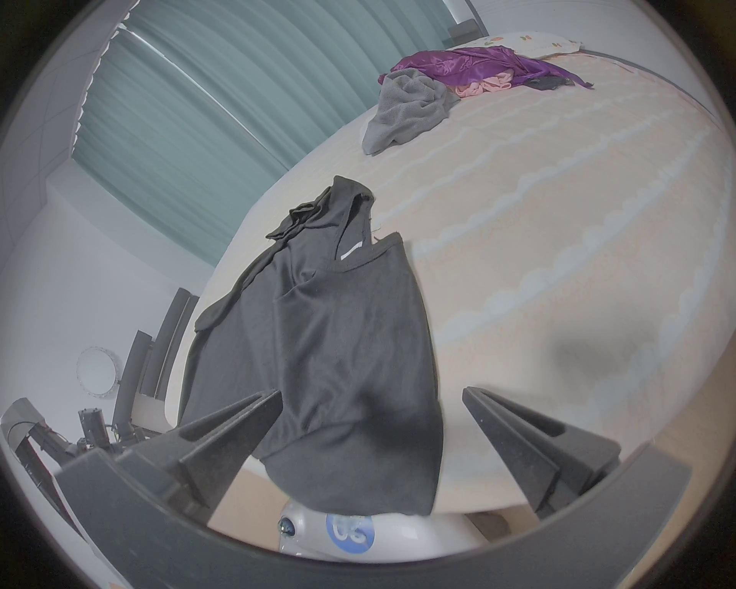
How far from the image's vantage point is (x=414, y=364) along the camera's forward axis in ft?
0.389

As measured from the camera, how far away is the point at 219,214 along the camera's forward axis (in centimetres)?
162.5

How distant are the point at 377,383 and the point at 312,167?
77.9 cm

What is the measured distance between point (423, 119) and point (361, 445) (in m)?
0.446

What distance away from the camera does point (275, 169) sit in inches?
54.02

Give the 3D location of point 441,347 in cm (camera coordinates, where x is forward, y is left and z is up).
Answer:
(12.0, -4.7, -3.4)

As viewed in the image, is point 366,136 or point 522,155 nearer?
point 522,155

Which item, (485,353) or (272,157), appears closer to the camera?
(485,353)

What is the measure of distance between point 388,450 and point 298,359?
0.354 ft

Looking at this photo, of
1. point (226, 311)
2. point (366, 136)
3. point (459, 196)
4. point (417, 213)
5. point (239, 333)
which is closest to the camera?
point (459, 196)

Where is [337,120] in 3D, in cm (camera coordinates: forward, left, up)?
(113.1, 21.9, 125.2)

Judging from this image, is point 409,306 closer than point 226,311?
Yes

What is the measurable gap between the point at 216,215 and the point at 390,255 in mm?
2257

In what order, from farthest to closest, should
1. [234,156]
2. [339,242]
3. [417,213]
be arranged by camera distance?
[234,156], [339,242], [417,213]

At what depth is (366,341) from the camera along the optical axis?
14.7 cm

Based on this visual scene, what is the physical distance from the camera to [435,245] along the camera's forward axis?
6.38 inches

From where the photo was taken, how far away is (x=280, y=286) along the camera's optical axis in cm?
26.5

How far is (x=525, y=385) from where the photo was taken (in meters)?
0.082

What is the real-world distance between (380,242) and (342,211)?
0.117m

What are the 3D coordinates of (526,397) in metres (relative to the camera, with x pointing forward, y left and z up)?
(0.079, -0.083, -0.054)

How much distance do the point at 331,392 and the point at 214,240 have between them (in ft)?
8.313

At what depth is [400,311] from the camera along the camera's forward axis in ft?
0.471

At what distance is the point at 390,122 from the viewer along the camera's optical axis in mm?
290
